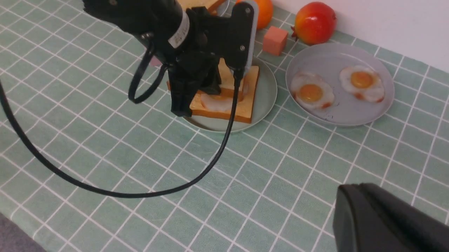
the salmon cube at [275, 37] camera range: 60.3cm
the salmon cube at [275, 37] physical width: 4.5cm
